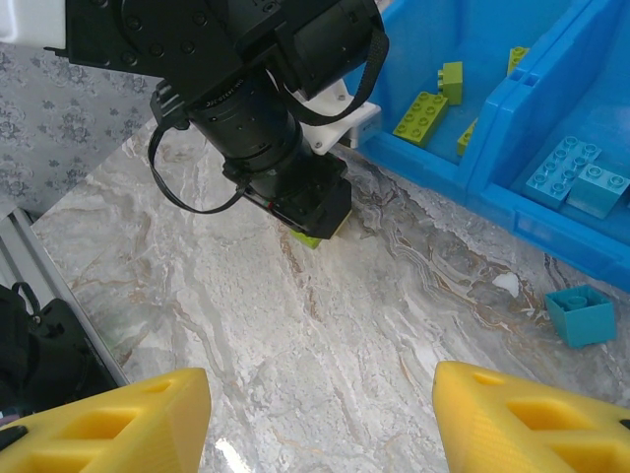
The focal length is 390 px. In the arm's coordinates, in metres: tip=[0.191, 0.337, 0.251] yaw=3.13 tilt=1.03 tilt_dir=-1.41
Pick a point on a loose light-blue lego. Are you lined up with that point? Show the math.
Loose light-blue lego: at (581, 316)
Where the gripper would land if lowered vertically: (409, 446)
Gap right in the picture ≈ 0.132 m
Gap up in the picture ≈ 0.073 m
Picture right, in the arm's axes = (cos(yaw), sin(yaw)) = (cos(3.13), sin(3.13)) = (-1.000, 0.012)
Picture up, in the arm's axes = (-sin(yaw), cos(yaw)) = (-0.012, -1.000)
Move = gap right * picture right + gap up * picture up = 0.132 * (-1.000, 0.012) + 0.073 * (-0.012, -1.000) = (-0.133, -0.071) m
Goal = tip + move = (0.191, 0.337) + (-0.133, -0.071) = (0.058, 0.266) m
Length of the move = sqrt((-0.133)^2 + (-0.071)^2) = 0.151 m
Lined up (within 0.02 m)? 0.151 >= 0.02, so no
